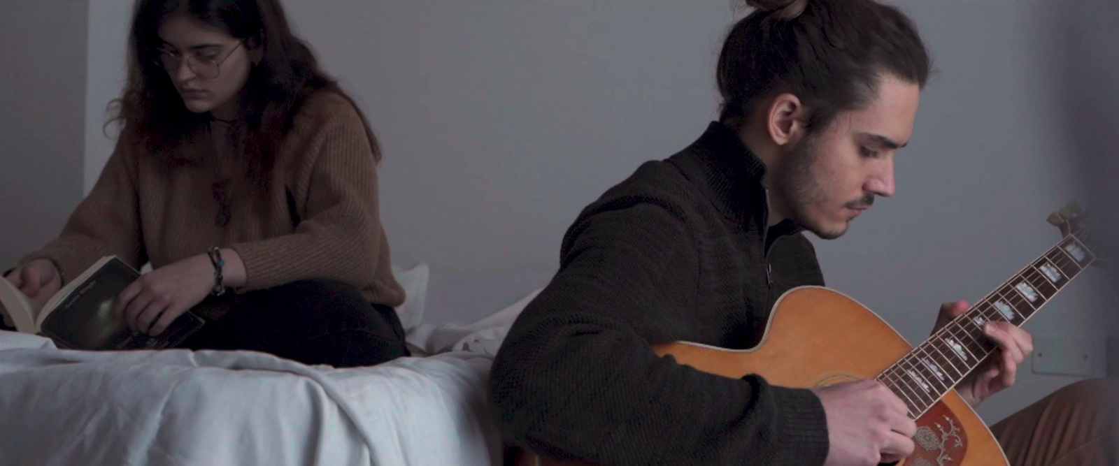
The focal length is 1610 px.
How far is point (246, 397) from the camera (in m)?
1.740
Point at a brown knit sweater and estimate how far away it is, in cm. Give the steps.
Position in the image: (255, 223)
Opposite edges: (20, 263), (376, 202)
Span in pixels = sqrt((376 - 20)^2 + (263 - 202)^2) = 361 px
True span ≈ 58.8 cm
Distance from the camera = focal length * true span / span in pixels = 1610 * 58.8 / 361 = 262.2 cm
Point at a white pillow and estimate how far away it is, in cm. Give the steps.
Position in the image: (412, 293)
Opposite edges: (411, 329), (417, 264)
Span in pixels = sqrt((417 - 411)^2 + (329 - 264)^2) = 65 px
True span ≈ 12.8 cm
Distance from the camera = focal length * true span / span in pixels = 1610 * 12.8 / 65 = 317.0 cm
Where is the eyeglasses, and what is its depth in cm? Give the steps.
Position in the image: (195, 61)
Opposite edges: (156, 61), (231, 56)
Span in pixels = sqrt((231 - 156)^2 + (61 - 56)^2) = 75 px
True span ≈ 12.2 cm
Distance from the camera = focal length * true span / span in pixels = 1610 * 12.2 / 75 = 261.9 cm
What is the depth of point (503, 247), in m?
3.458
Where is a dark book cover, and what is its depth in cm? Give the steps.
Position in the image: (100, 320)
Opposite edges: (53, 309), (201, 326)
Span in pixels = sqrt((201 - 53)^2 + (326 - 309)^2) = 149 px
True span ≈ 22.2 cm
Distance from the camera = focal length * true span / span in pixels = 1610 * 22.2 / 149 = 239.9 cm
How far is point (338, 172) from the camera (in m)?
2.573
